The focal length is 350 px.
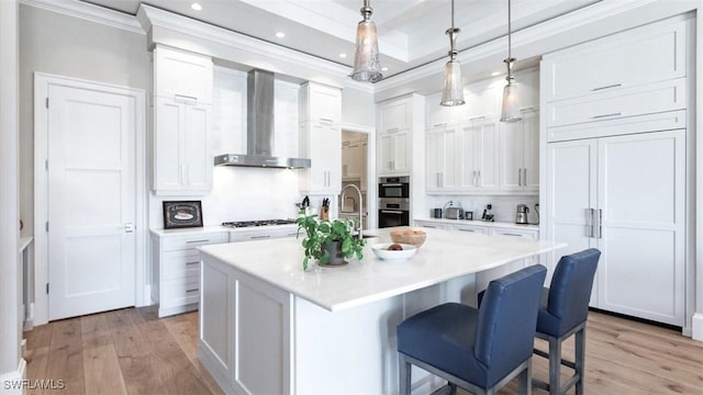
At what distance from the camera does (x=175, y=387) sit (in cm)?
220

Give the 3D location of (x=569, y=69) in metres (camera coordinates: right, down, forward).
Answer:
(2.26, -1.32, 3.66)

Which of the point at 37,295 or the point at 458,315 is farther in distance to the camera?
the point at 37,295

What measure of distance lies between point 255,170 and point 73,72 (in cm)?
206

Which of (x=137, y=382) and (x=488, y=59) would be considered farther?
(x=488, y=59)

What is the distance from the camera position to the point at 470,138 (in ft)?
16.1

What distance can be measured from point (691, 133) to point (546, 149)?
3.80 ft

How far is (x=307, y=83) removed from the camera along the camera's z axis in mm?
4805

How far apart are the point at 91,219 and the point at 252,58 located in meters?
2.44

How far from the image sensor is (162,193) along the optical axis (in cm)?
368

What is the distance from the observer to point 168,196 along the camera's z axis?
3.84 meters

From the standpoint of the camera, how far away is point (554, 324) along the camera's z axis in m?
1.88

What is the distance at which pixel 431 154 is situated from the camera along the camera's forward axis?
213 inches

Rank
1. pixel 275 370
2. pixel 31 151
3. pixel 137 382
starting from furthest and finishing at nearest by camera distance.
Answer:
pixel 31 151 → pixel 137 382 → pixel 275 370

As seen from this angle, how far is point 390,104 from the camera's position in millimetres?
5684

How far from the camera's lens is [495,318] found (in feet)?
4.58

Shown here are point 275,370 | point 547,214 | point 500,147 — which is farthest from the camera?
point 500,147

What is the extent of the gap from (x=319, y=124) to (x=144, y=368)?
3.41m

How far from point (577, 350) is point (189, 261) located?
3.37 m

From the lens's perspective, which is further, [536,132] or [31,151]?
[536,132]

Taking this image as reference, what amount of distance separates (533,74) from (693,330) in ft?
9.83

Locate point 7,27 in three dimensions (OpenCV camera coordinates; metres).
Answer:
(-1.95, -0.96, 2.00)

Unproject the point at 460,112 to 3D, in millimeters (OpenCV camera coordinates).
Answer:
(1554, -1211, 5031)
